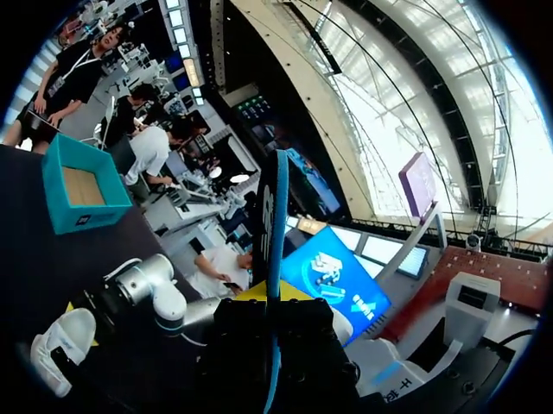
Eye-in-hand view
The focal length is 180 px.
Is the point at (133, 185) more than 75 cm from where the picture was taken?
yes

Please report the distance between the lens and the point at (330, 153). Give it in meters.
5.858 m

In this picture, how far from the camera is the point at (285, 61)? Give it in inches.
177.0 in

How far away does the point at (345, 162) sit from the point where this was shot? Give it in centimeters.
588.5 cm

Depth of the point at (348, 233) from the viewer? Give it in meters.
4.463 m

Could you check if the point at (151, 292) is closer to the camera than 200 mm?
no

